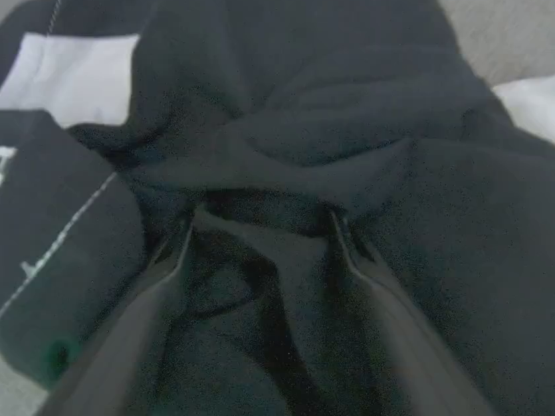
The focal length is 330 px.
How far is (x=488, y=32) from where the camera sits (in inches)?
7.00

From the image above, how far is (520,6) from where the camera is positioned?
0.182 metres

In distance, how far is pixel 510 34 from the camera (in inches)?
7.04

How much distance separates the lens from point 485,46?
0.176m

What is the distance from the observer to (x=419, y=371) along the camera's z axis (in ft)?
0.223

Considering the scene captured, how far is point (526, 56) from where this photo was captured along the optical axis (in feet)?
0.583

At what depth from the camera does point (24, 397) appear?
0.146m
